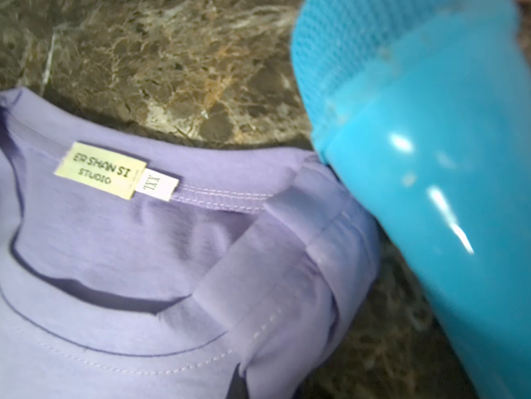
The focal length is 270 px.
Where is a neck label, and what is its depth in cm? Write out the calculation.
Location: (100, 175)
Edges: (94, 187), (107, 149)
Apparent size = √((107 − 94)² + (187 − 149)²) = 40 px
Physical size ≈ 1.7 cm
Depth = focal length × physical size ÷ apparent size = 270 × 1.7 ÷ 40 = 11.5 cm
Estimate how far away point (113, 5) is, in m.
0.14
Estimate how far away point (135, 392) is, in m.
0.10
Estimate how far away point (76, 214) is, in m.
0.12
